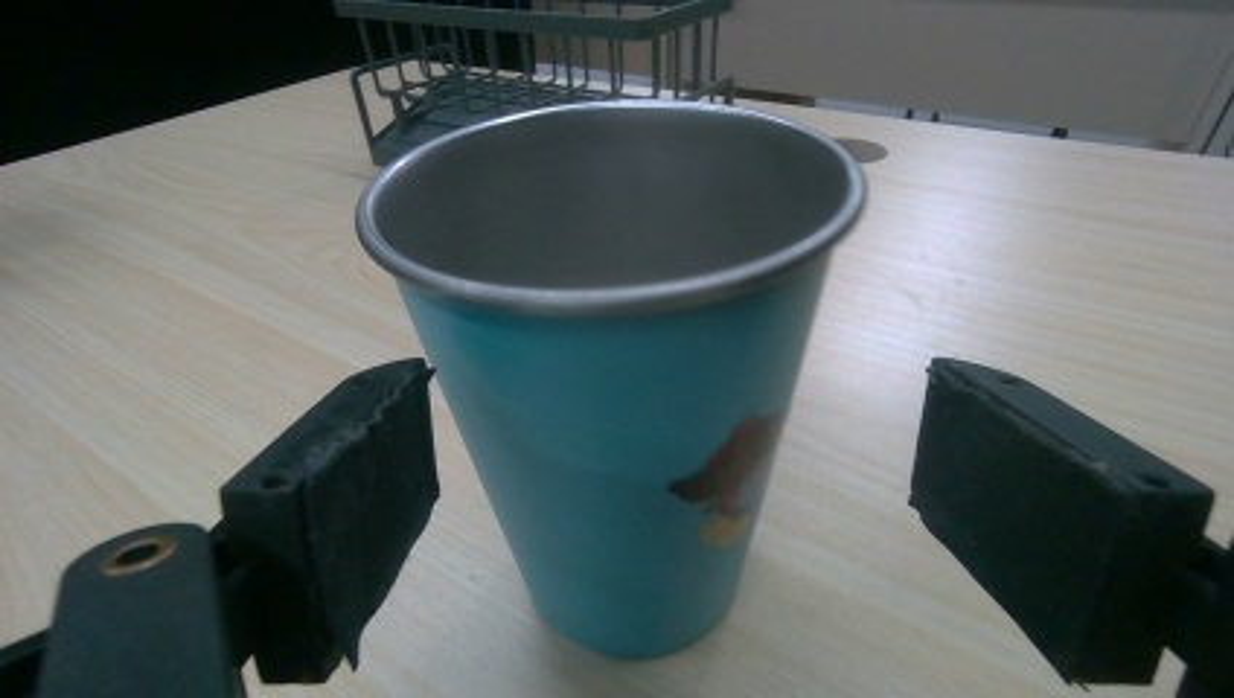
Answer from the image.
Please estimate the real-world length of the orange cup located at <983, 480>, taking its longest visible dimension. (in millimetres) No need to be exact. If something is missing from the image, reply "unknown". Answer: unknown
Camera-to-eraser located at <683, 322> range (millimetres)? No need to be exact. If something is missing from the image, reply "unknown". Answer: unknown
